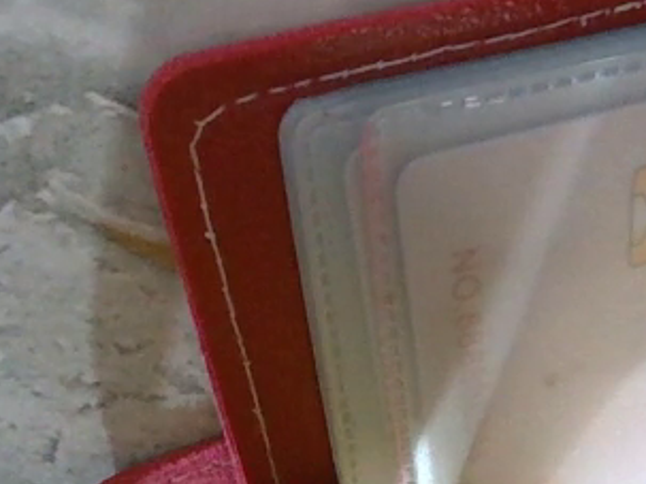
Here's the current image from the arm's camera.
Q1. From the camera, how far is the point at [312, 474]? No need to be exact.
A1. Around 9 centimeters

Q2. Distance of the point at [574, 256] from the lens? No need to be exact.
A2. Around 8 centimeters

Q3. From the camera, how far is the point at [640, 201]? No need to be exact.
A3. Around 8 centimeters

